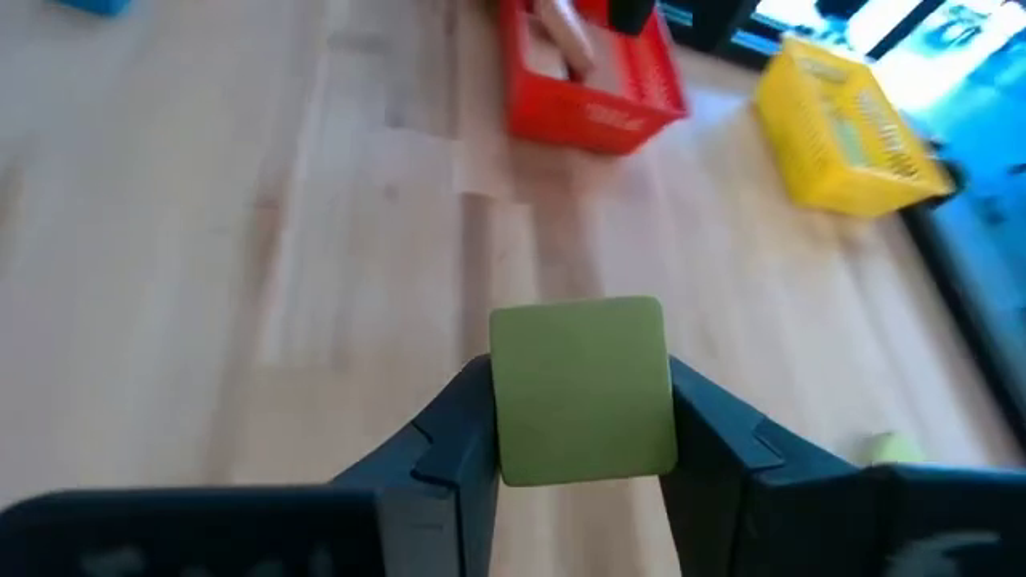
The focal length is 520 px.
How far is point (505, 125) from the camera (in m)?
0.337
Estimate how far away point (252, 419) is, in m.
0.205
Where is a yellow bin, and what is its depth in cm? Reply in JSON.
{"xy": [856, 137], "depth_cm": 46.8}
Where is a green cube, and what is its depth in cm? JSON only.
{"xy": [579, 351], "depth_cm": 8.7}
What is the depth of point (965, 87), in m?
3.120
